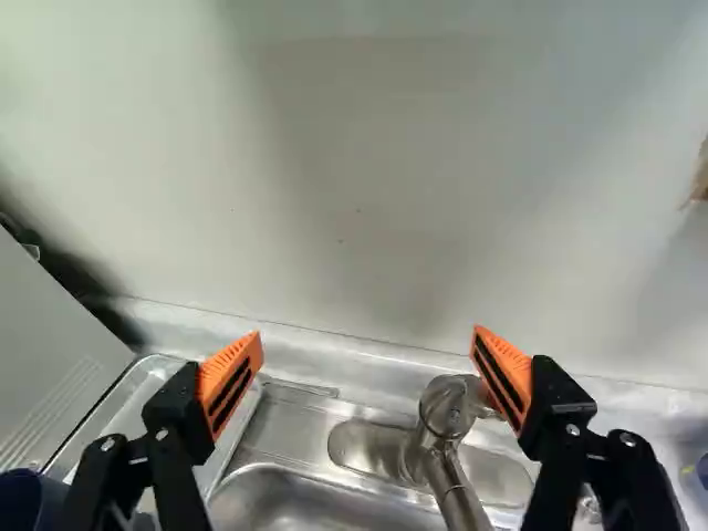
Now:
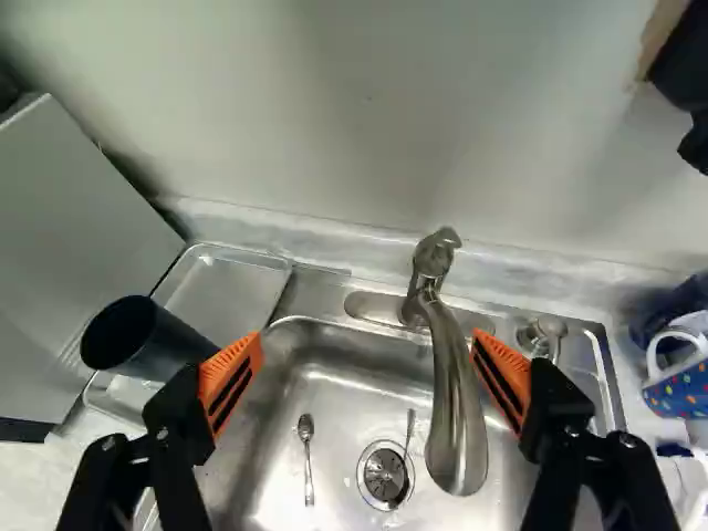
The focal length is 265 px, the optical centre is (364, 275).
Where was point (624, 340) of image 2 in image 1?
[691, 483]
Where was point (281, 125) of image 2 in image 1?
[256, 234]
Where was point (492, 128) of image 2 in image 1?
[512, 246]
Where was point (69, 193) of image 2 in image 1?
out of view
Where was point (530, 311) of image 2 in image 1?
hidden
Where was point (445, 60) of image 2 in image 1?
[453, 175]
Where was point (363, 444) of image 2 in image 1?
out of view
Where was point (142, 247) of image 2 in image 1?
[72, 367]
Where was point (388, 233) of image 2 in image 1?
[385, 350]
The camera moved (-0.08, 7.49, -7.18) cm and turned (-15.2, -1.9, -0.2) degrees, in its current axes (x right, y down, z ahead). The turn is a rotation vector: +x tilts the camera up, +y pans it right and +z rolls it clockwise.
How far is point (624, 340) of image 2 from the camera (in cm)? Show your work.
Same point in image 1: (691, 483)
Lens distortion: too large to triangulate
Depth ≈ 42.5 cm
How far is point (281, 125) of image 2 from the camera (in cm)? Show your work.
Same point in image 1: (256, 234)
Lens distortion: small
With the camera's turn undone = (256, 234) rotated by (15.2, 1.9, 0.2) degrees = (258, 158)
Shift in y = 158 - 125 = 33 px
Pixels from centre = 158 - 275 = -117 px
Depth = (focal length · move down - pixels from centre · move ahead) / shift = (265 · 7.49 - (-117) · (-7.18)) / 33 = (1984.85 - 840.06) / 33 = 1144.79 / 33 = 34.7 cm
